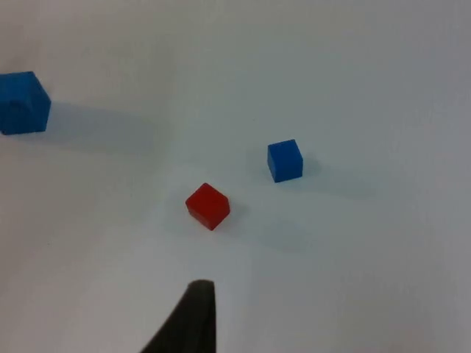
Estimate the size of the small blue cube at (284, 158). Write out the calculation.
True span ≈ 3.9 cm
Edge pixels: (280, 142), (289, 179)
Span in the image = √((289 − 280)² + (179 − 142)²) = 38 px
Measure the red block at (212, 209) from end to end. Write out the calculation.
True span ≈ 3.8 cm
Edge pixels: (195, 191), (222, 219)
Span in the image = √((222 − 195)² + (219 − 191)²) = 39 px
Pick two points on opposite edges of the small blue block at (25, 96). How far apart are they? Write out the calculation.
True span ≈ 6.8 cm
Edge pixels: (25, 72), (25, 132)
Span in the image = 132 − 72 = 60 px
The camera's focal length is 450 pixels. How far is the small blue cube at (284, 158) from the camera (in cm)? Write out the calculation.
Depth = focal length × true span ÷ span in the image = 450 × 3.9 ÷ 38 = 46.2 cm
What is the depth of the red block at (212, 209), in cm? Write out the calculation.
Depth = focal length × true span ÷ span in the image = 450 × 3.8 ÷ 39 = 43.8 cm
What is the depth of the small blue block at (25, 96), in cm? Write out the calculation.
Depth = focal length × true span ÷ span in the image = 450 × 6.8 ÷ 60 = 51.0 cm
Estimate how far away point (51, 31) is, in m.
0.623
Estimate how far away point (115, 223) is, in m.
0.448
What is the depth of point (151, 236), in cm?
43.7
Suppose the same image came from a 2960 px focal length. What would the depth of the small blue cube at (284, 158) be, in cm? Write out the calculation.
Depth = focal length × true span ÷ span in the image = 2960 × 3.9 ÷ 38 = 303.8 cm
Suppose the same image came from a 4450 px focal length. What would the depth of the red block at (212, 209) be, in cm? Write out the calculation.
Depth = focal length × true span ÷ span in the image = 4450 × 3.8 ÷ 39 = 433.6 cm
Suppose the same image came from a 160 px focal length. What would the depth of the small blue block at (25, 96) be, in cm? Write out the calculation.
Depth = focal length × true span ÷ span in the image = 160 × 6.8 ÷ 60 = 18.1 cm
